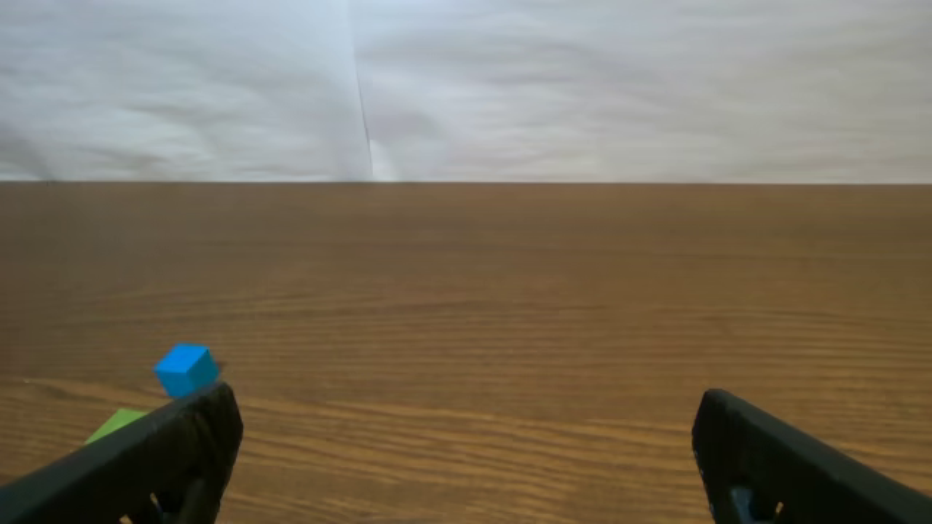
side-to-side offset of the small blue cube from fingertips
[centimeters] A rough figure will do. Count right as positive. -20
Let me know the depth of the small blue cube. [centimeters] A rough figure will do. 33
